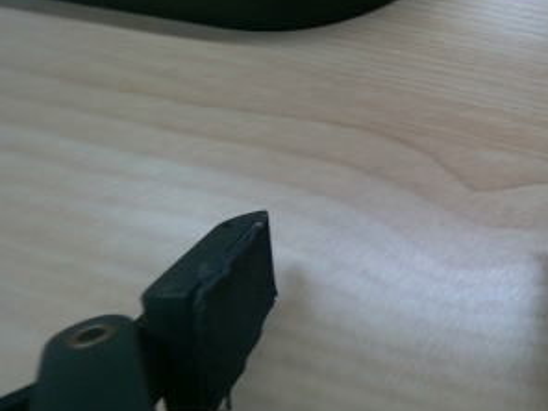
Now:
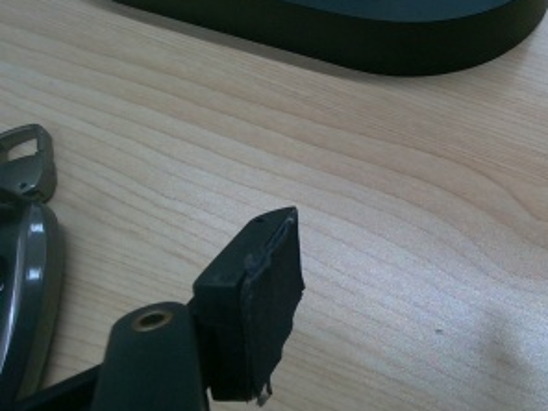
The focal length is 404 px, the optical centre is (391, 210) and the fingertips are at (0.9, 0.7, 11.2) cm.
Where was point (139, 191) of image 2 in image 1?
out of view
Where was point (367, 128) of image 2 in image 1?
[249, 102]
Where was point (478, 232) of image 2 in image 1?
[401, 217]
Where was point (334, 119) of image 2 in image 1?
[204, 95]
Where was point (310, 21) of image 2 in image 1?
out of view
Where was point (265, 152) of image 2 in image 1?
[116, 150]
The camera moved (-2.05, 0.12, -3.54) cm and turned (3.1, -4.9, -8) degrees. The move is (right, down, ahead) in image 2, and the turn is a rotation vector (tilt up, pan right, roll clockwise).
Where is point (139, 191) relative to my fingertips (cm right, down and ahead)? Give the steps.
In image 1: out of view, so can't triangulate
Depth by eye ≈ 16.5 cm
Right of the camera = (x - centre x) * depth / focal length = (139 - 391) * 16.5 / 404 = -10.3 cm
Down from the camera = (y - centre y) * depth / focal length = (191 - 210) * 16.5 / 404 = -0.8 cm
From the fingertips = (right, down, depth) - fingertips = (-10.3, -0.8, 16.5) - (0.9, 0.7, 11.2) = (-11.2, -1.5, 5.3) cm
Between the fingers? no
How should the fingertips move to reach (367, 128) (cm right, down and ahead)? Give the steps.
In image 1: (249, 102)
Lens distortion: small
Corrected for the turn = (249, 102) rotated by (-3.1, 4.9, 8) degrees = (302, 112)
Shift in x = 302 - 367 = -65 px
Pixels from centre = 302 - 391 = -89 px
Depth = (focal length * move right - pixels from centre * move ahead) / shift = (404 * (-2.05) - (-89) * (-3.54)) / (-65) = (-828.2 - 315.06) / (-65) = -1143.26 / (-65) = 17.6 cm
Right of the camera = (x - centre x) * depth / focal length = (367 - 391) * 17.6 / 404 = -1.0 cm
Down from the camera = (y - centre y) * depth / focal length = (128 - 210) * 17.6 / 404 = -3.6 cm
From the fingertips = (right, down, depth) - fingertips = (-1.0, -3.6, 17.6) - (0.9, 0.7, 11.2) = (-1.9, -4.3, 6.4) cm
Between the fingers? no
